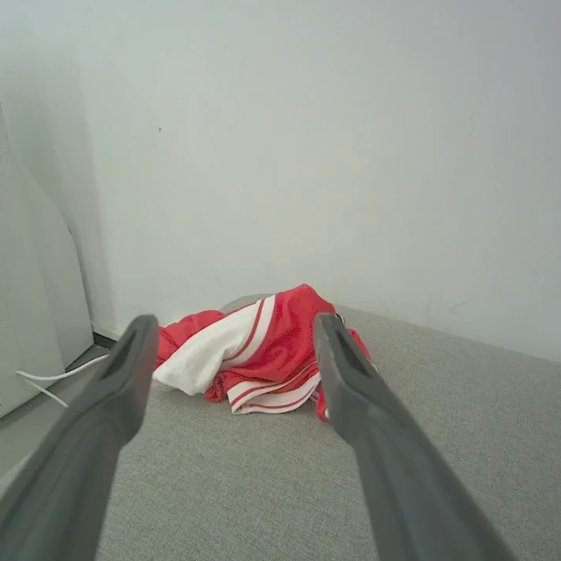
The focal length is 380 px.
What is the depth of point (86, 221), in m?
0.92
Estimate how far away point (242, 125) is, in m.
0.63
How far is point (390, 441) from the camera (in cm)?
6.4
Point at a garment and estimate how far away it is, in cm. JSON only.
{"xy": [237, 355], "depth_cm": 33.4}
